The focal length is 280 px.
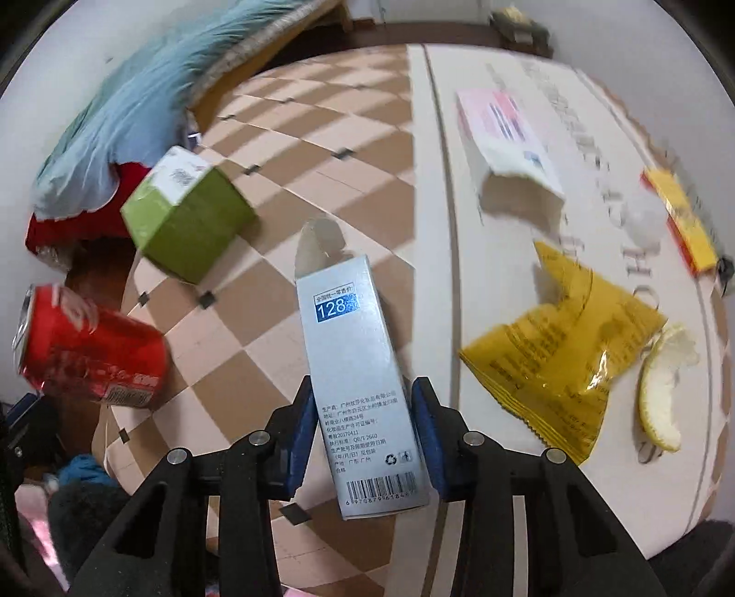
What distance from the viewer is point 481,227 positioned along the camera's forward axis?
6.09 inches

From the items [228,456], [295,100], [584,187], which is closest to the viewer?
[228,456]

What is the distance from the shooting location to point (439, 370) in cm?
13.5

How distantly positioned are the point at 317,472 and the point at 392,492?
0.197 feet

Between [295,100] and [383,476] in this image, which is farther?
[295,100]

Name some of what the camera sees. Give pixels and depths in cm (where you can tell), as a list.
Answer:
- grey rectangular carton [356,368]: 10.2 cm
- checkered tabletop [294,152]: 20.7 cm
- red drink can [87,354]

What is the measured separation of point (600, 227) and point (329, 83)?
307 mm

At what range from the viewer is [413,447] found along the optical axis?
0.088m

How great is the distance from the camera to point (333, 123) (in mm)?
212

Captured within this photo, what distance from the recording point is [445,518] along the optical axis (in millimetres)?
109

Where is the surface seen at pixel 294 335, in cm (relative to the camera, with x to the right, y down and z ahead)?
(-3.9, 1.3, 15.5)

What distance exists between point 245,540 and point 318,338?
78mm

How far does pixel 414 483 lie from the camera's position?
83 mm

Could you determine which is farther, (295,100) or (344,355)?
(295,100)

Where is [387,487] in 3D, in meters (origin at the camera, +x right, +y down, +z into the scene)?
(0.008, 0.060, 0.084)

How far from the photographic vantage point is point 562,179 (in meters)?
0.155

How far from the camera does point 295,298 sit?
16.2 centimetres

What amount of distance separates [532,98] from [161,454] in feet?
1.495
